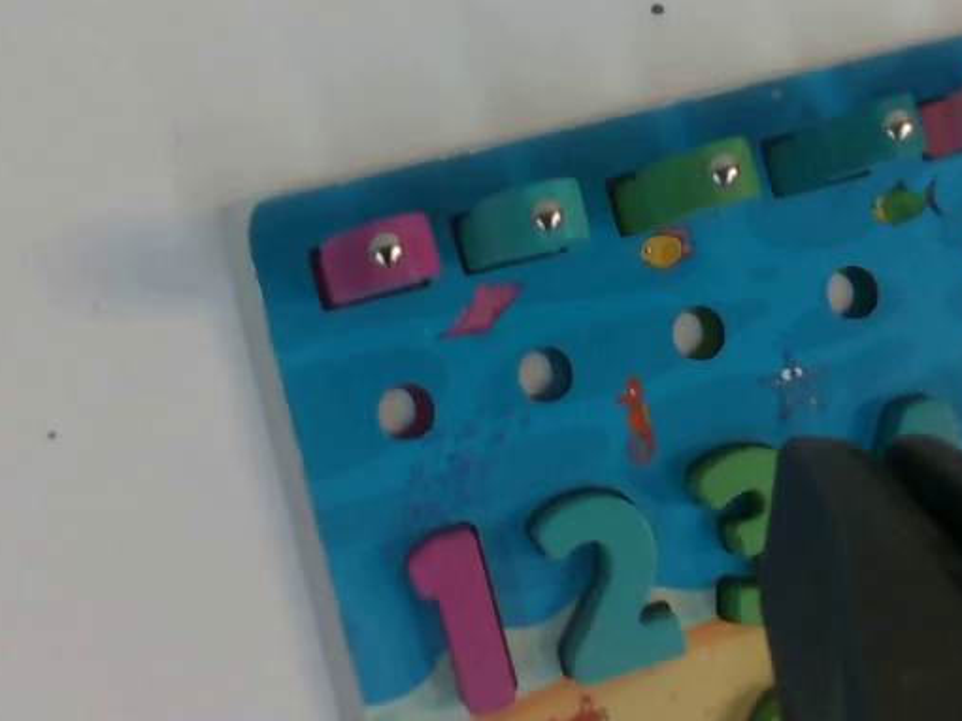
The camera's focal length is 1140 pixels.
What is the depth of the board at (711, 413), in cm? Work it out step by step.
Actual size: about 12.0 cm
Edges: (641, 115), (760, 622)
Size in the image = sqrt((760 - 641)^2 + (622 - 115)^2) = 521 px
Depth = focal length * actual size / size in the image = 1140 * 12.0 / 521 = 26.3 cm
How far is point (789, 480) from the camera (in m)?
0.112
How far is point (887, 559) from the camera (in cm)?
8.5
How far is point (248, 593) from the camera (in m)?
0.258
